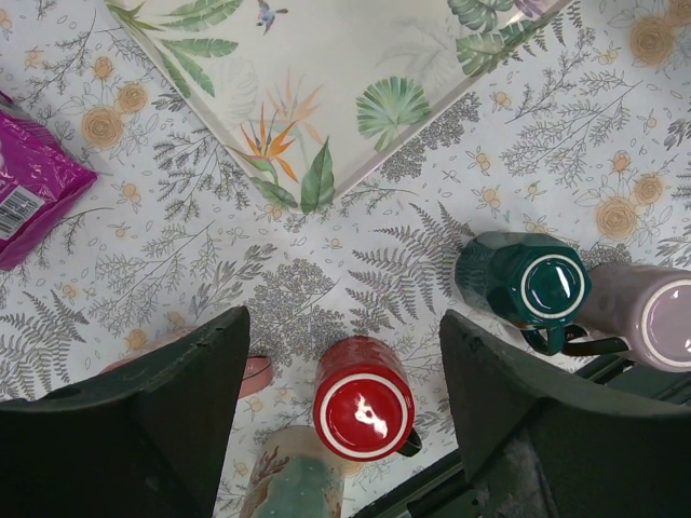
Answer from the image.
The red mug located at x=363, y=412 has a width of 7.8 cm.
The real-world width of the green mug located at x=529, y=280 is close to 7.2 cm.
The z-distance from the camera to the green mug located at x=529, y=280 is 30.0 cm.
From where the picture was taken, the mauve-grey ceramic mug located at x=637, y=304 is about 33.2 cm away.
